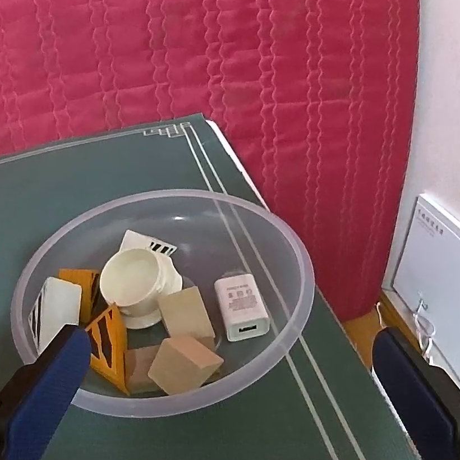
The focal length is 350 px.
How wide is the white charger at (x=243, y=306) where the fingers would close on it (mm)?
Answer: Around 30 mm, I'd say.
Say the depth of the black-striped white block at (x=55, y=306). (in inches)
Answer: Depth: 8.4 in.
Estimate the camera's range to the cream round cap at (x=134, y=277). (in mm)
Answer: Approximately 240 mm.
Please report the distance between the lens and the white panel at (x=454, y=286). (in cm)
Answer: The depth is 70.4 cm.
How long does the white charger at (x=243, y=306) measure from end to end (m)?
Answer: around 0.047 m
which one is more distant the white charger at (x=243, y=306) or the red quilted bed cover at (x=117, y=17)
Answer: The red quilted bed cover, by depth.
